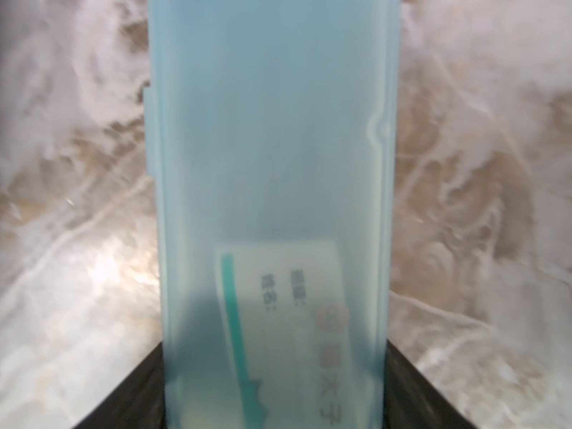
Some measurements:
The photo places the surface at (560, 373) at a depth of 121 mm.
Depth comparison of the surface at (445, 271) and the surface at (119, 166): the farther is the surface at (445, 271).
The surface at (78, 383) lies at roughly 93 mm from the camera.
Along the camera's viewing axis, the surface at (144, 179) is 89 mm out.
The 3D distance between the surface at (471, 383) and the surface at (119, 166) comes to 175 mm.
From the lens, the surface at (471, 383) is about 116 mm away.
Relative to the camera, the surface at (407, 229) sits at a depth of 104 mm.
A string stretched from the surface at (560, 373) to the surface at (144, 179) would measure 205 mm.
